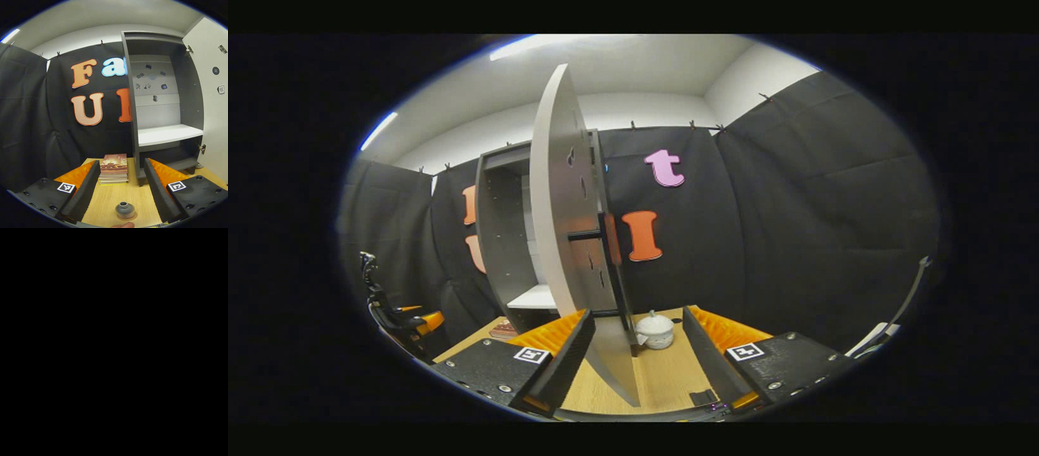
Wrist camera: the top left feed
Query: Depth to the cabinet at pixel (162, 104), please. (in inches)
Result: 26.3 inches.
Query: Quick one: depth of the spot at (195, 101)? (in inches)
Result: 17.4 inches.
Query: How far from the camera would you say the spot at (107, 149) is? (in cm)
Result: 92.2 centimeters.
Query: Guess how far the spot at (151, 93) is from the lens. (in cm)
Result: 68.2 centimeters.
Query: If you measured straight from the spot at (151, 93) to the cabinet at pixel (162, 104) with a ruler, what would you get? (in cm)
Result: 12.0 centimeters.
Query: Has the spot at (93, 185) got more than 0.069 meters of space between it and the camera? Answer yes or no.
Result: Yes.
